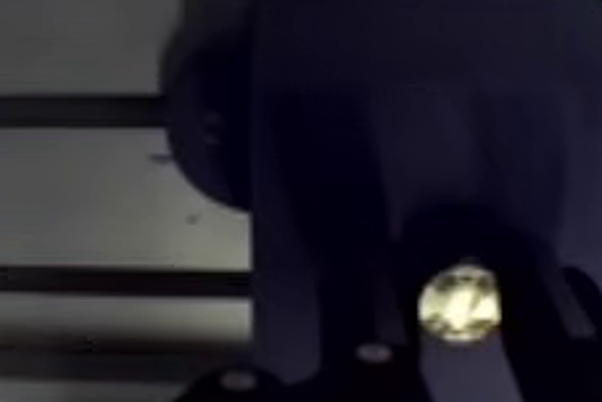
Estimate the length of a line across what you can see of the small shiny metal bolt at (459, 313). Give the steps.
Physical span ~ 1.5 cm
Edge pixels: (459, 265), (459, 345)
Apparent span = 345 - 265 = 80 px
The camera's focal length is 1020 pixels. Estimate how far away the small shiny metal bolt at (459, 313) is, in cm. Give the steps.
Distance from the camera = focal length * physical span / apparent span = 1020 * 1.5 / 80 = 19.1 cm
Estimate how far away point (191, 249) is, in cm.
26.2
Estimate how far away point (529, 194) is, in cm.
17.4
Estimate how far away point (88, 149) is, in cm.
25.0
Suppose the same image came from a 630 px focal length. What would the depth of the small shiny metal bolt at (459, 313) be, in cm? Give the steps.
Distance from the camera = focal length * physical span / apparent span = 630 * 1.5 / 80 = 11.8 cm
